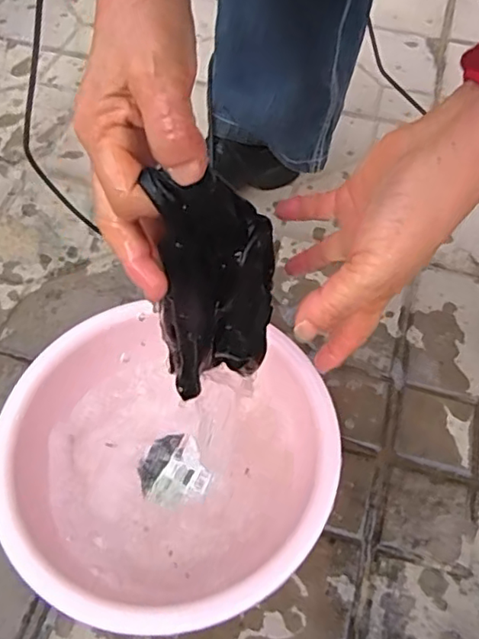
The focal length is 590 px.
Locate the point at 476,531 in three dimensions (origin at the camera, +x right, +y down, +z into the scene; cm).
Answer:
(21.7, 19.3, 54.3)

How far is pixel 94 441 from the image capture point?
57.0 cm

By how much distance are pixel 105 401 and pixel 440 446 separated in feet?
1.092

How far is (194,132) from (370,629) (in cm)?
43.9

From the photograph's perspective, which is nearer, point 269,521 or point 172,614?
point 172,614

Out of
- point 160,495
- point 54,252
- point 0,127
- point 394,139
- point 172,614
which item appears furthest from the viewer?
point 0,127

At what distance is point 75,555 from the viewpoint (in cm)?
49.8

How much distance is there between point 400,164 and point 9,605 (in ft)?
1.544

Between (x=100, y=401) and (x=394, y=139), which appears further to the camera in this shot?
(x=100, y=401)

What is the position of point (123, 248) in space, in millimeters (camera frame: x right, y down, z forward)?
(-58, -35, 292)

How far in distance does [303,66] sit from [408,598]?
498mm

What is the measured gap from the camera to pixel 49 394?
1.751ft

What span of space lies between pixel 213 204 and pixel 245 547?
33.8 centimetres

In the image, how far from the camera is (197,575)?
49.3 centimetres

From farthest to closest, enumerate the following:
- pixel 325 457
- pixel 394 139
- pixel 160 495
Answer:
pixel 160 495, pixel 325 457, pixel 394 139

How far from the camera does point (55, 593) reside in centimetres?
43.3

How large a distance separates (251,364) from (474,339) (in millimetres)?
373

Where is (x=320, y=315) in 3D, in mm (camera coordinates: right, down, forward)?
(38, -2, 273)

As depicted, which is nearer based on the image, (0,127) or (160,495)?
(160,495)

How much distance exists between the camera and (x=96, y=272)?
2.286 ft

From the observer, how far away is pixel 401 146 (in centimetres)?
26.8

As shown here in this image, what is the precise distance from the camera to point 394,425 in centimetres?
59.6

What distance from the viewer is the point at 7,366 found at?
2.061 ft
